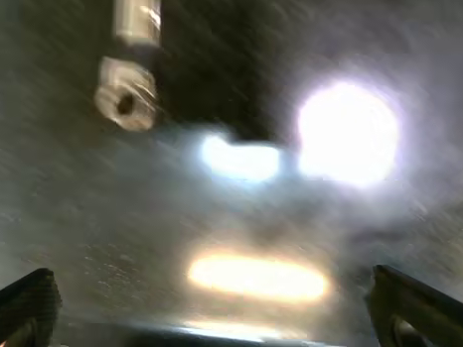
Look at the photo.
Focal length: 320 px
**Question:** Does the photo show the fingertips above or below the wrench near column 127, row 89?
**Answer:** The fingertips appear below the wrench near column 127, row 89 in the photo.

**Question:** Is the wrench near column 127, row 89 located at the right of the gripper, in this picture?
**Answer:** No.

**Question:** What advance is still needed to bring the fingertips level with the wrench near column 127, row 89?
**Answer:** I'd say 6.9 centimetres.

